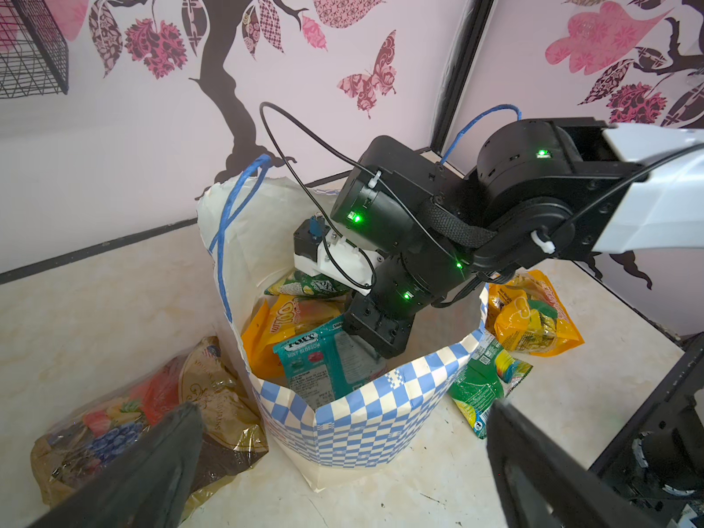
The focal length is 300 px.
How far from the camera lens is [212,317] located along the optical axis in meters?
0.512

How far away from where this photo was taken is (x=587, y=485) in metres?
0.066

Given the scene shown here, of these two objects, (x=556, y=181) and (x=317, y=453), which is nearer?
(x=556, y=181)

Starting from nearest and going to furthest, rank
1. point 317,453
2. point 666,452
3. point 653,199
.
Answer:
point 653,199, point 317,453, point 666,452

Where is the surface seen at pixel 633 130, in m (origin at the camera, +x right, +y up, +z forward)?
(0.175, 0.078, 0.190)

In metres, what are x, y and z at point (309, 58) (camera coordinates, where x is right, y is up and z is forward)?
(-0.091, 0.402, 0.600)

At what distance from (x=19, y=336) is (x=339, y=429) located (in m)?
0.580

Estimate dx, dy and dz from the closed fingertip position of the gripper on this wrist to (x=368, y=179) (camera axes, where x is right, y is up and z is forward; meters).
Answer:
(0.015, 0.103, 0.112)

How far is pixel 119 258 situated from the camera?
562 millimetres

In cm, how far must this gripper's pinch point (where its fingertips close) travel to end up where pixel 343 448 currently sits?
16.9

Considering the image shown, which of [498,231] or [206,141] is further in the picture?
[206,141]

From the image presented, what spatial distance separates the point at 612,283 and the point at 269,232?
0.789 m

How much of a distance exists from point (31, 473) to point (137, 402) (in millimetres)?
168

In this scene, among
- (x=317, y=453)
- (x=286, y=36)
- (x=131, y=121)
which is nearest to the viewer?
(x=317, y=453)

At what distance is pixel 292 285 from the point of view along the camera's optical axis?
46.7 cm

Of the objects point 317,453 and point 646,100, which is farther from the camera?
point 646,100

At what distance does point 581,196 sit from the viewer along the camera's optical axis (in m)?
0.170

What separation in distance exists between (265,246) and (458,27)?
76.0 cm

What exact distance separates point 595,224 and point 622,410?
0.499m

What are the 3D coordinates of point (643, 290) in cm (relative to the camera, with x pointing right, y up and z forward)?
(63.3, -5.4, 67.4)

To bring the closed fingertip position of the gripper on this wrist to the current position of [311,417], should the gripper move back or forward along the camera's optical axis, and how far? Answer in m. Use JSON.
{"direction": "forward", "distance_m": 0.099}

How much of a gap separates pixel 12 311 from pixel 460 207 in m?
0.709

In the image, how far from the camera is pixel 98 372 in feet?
1.437

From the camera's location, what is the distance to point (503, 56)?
28.82 inches

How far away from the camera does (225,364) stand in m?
0.430

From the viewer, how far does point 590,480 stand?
0.223ft

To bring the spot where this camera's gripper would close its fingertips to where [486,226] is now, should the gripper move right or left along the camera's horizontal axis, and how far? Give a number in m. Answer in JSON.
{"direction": "right", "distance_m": 0.095}
